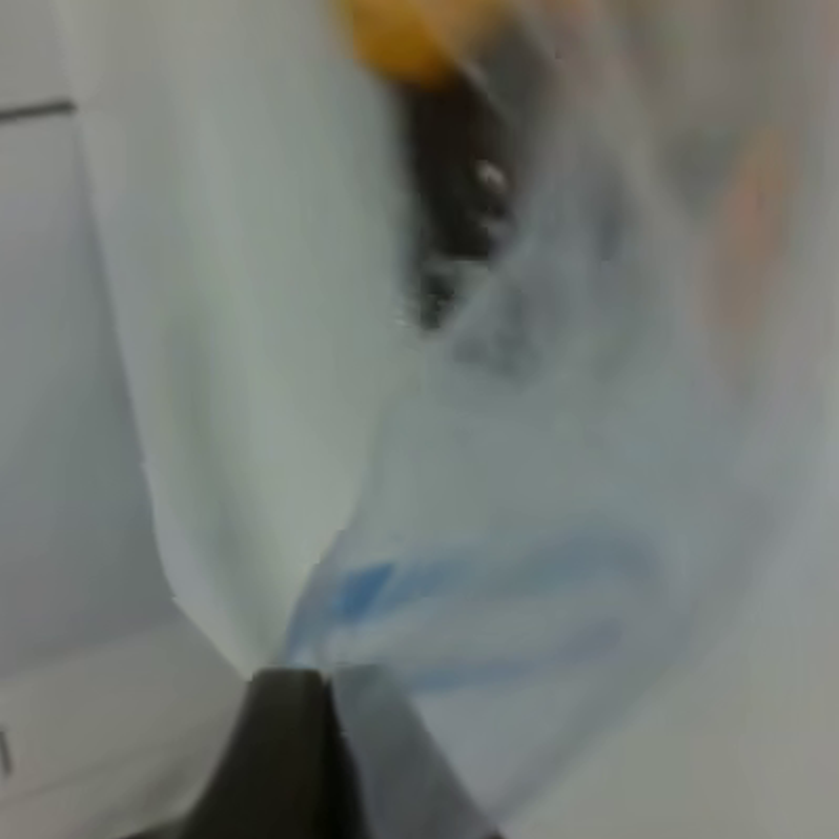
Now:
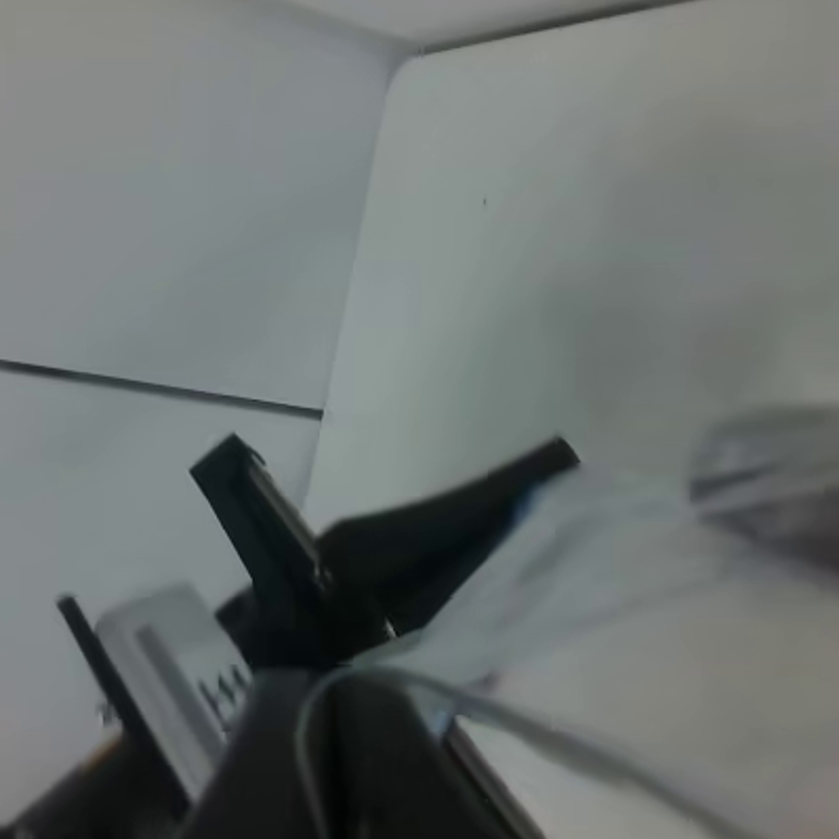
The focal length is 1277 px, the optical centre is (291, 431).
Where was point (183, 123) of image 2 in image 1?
out of view
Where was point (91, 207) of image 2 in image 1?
out of view
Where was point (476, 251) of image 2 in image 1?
out of view
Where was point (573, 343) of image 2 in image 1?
out of view
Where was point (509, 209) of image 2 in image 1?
out of view
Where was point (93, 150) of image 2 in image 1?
out of view
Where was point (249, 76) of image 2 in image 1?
out of view
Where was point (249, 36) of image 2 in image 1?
out of view
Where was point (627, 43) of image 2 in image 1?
out of view
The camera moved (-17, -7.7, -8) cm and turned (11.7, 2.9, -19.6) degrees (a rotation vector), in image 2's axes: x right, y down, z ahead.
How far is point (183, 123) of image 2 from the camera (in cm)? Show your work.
Match in image 1: out of view, so can't triangulate
Depth by eye ≈ 83.9 cm
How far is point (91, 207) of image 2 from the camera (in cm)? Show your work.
Match in image 1: out of view, so can't triangulate
Depth by eye ≈ 83.0 cm
